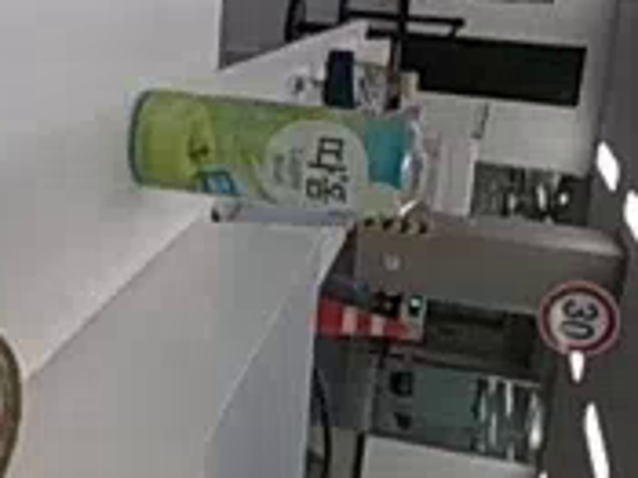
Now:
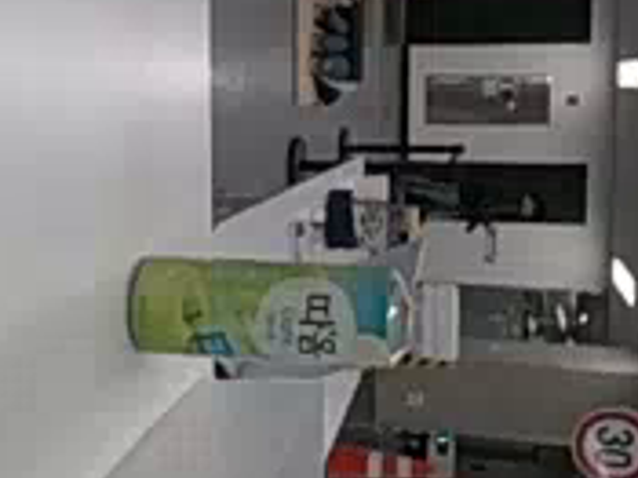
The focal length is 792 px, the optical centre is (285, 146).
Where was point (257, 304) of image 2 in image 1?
[264, 145]
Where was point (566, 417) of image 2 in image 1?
[536, 290]
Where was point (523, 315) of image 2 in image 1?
[504, 192]
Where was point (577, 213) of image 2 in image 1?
[570, 96]
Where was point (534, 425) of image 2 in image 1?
[504, 295]
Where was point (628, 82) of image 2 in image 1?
out of view
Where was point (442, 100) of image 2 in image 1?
out of view
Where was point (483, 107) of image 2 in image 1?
out of view
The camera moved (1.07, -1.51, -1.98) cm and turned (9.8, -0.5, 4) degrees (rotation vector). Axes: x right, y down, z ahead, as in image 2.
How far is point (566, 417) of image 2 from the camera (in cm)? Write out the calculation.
Match in image 1: (536, 290)
Lens distortion: small
Without the rotation = (536, 290) rotated by (-9.8, 0.5, -4) degrees = (570, 417)
Disparity in x = 570 - 566 = 4 px, too small to triangulate
Depth ~ 753.4 cm
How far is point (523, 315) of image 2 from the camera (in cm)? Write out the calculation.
Match in image 1: (504, 192)
Lens distortion: small
Without the rotation = (504, 192) rotated by (-9.8, 0.5, -4) degrees = (524, 315)
Disparity in x = 524 - 523 = 1 px, too small to triangulate
Depth ~ 935.2 cm
